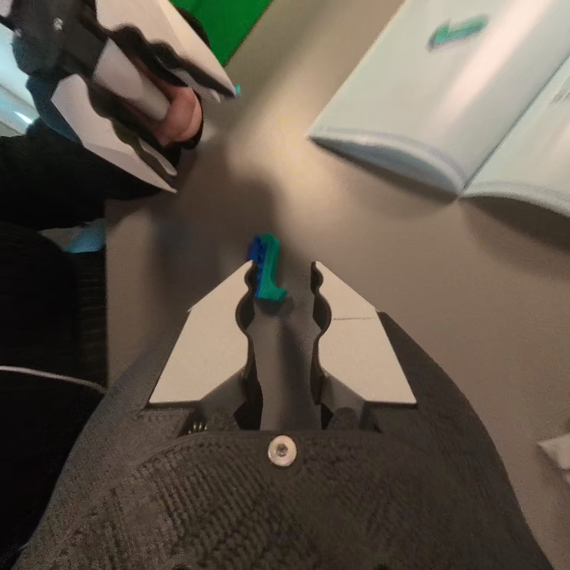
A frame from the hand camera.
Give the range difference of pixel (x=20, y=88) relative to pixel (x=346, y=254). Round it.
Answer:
190 cm.
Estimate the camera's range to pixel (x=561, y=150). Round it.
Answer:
12 cm.
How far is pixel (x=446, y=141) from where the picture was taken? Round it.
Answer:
14 cm.
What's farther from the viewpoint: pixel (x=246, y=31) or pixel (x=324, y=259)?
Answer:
Pixel (x=246, y=31).
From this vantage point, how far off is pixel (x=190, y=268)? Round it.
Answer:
21 cm.
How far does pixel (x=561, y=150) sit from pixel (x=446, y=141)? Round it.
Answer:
5 cm.
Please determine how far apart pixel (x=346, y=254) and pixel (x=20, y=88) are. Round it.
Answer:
344 cm.
